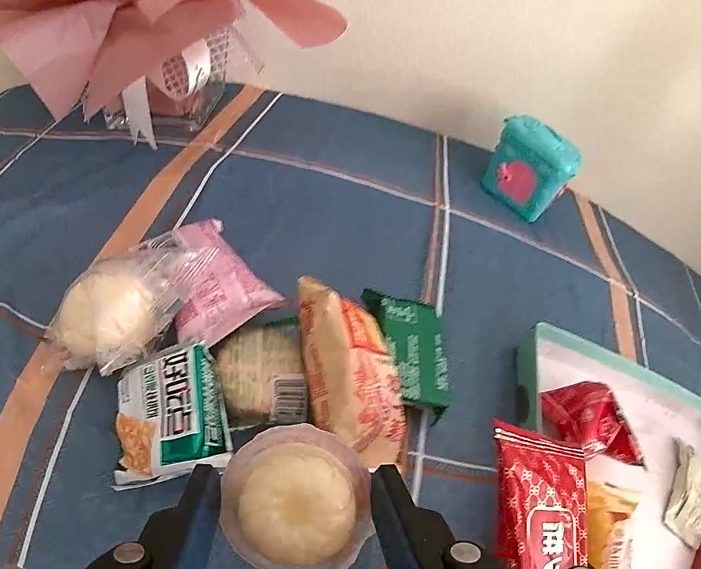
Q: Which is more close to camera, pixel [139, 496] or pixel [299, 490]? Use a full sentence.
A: In this photo, of pixel [139, 496] and pixel [299, 490], the one closer to the camera is pixel [299, 490].
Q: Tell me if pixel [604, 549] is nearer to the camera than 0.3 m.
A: yes
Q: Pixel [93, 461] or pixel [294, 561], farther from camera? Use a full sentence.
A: Between pixel [93, 461] and pixel [294, 561], the greater distance from the camera belongs to pixel [93, 461].
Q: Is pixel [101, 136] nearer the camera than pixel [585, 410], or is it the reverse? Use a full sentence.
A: Between pixel [101, 136] and pixel [585, 410], the one more in the foreground is pixel [585, 410].
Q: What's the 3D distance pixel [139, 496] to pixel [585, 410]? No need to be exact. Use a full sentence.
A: Pixel [139, 496] and pixel [585, 410] are 0.26 m apart.
